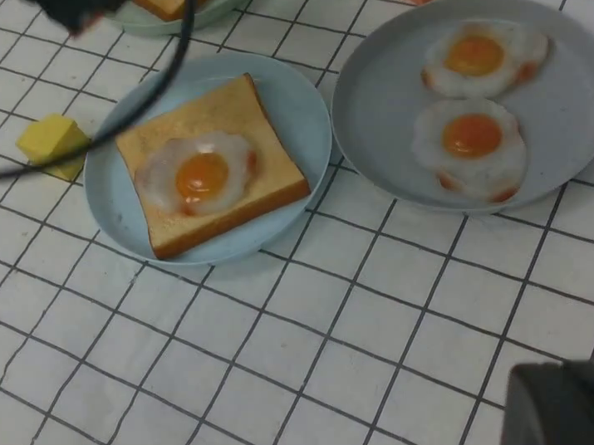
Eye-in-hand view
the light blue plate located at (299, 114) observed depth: 55.9 centimeters
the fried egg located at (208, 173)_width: 9.0 centimeters
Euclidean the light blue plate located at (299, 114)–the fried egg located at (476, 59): 13.1 centimeters
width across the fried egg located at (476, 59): 8.0 centimeters
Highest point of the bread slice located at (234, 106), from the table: 2.1 centimeters
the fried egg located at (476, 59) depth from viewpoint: 53.4 centimeters
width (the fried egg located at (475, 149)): 7.4 centimeters
